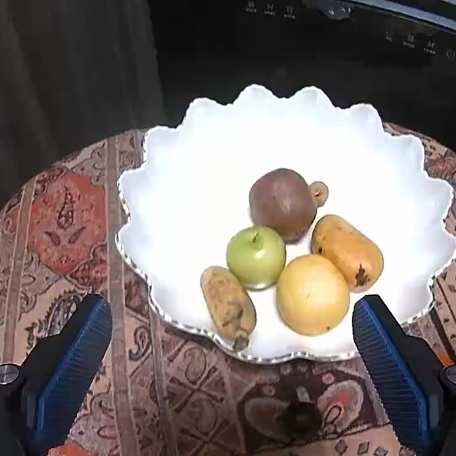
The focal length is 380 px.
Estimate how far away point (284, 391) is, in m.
0.258
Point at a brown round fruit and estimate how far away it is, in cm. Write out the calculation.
Pixel: (282, 203)
Edges: (252, 185), (313, 220)
Size in the image = sqrt((313 - 252)^2 + (220 - 185)^2) = 70 px
Actual size ≈ 6.0 cm
Distance from the camera = focal length * actual size / size in the image = 380 * 6.0 / 70 = 32.6 cm
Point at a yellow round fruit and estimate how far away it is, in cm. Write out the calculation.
Pixel: (310, 293)
Edges: (277, 305), (347, 284)
Size in the image = sqrt((347 - 277)^2 + (305 - 284)^2) = 73 px
Actual size ≈ 5.3 cm
Distance from the camera = focal length * actual size / size in the image = 380 * 5.3 / 73 = 27.6 cm
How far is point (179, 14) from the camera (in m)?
0.525
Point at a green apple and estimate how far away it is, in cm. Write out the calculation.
Pixel: (255, 257)
Edges: (256, 225), (256, 290)
Size in the image = 290 - 225 = 65 px
Actual size ≈ 5.1 cm
Distance from the camera = focal length * actual size / size in the image = 380 * 5.1 / 65 = 29.8 cm
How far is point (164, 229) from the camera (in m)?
0.318
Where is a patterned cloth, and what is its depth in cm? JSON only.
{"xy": [186, 395], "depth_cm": 25.7}
